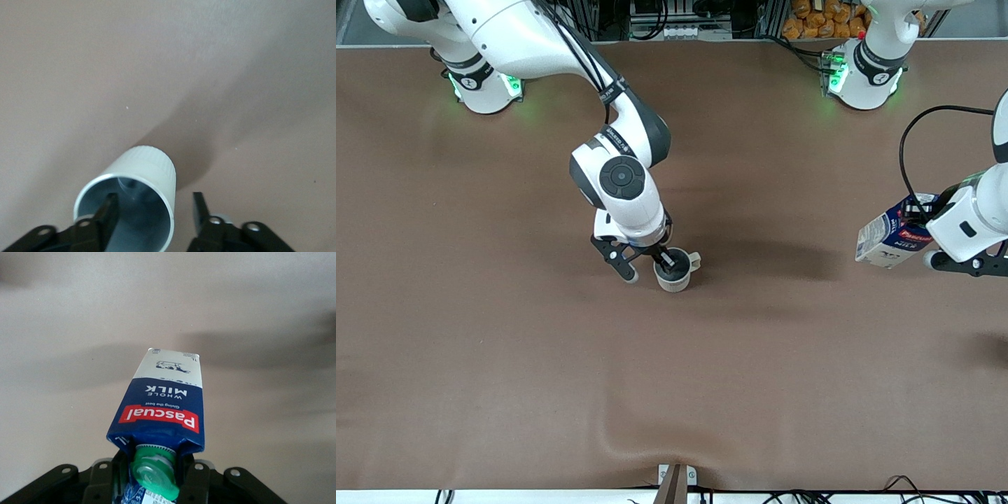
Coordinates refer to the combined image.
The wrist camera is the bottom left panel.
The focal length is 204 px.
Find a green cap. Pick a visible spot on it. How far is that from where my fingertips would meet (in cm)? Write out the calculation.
Where the fingertips would meet: at (156, 457), depth ≈ 16.4 cm
Green cap: at (154, 471), depth ≈ 12.7 cm
Ahead = object depth - fingertip depth = 12.7 - 16.4 = -3.7 cm
Right of the fingertips ≈ 0.1 cm
Down from the fingertips ≈ -0.5 cm
Straight-line distance = √(ahead² + right² + down²) = √((-3.7)² + 0.1² + (-0.5)²) = 3.7 cm
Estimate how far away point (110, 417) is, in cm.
55.1
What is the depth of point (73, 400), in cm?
52.9
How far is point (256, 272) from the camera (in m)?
0.394
